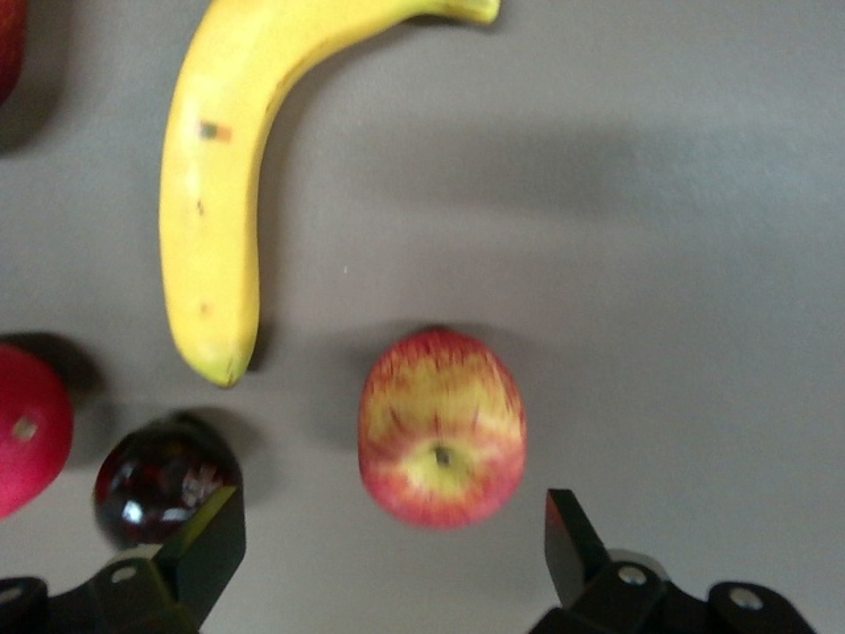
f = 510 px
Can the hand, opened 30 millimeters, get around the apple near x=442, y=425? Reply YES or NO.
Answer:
NO
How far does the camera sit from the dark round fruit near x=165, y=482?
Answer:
roughly 207 millimeters
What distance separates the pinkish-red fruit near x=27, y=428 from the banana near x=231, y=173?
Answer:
roughly 132 millimeters
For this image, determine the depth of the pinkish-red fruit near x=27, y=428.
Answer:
roughly 201 millimeters
